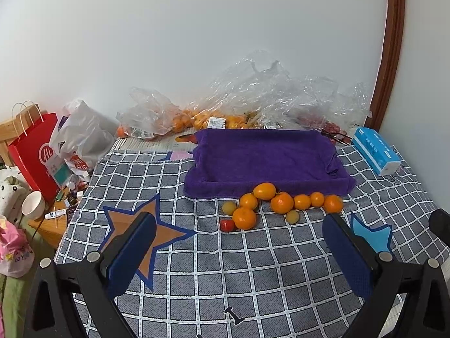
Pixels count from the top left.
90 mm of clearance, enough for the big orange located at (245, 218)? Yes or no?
Yes
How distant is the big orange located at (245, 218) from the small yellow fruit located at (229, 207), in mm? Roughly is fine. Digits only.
42
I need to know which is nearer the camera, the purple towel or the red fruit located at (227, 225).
red fruit
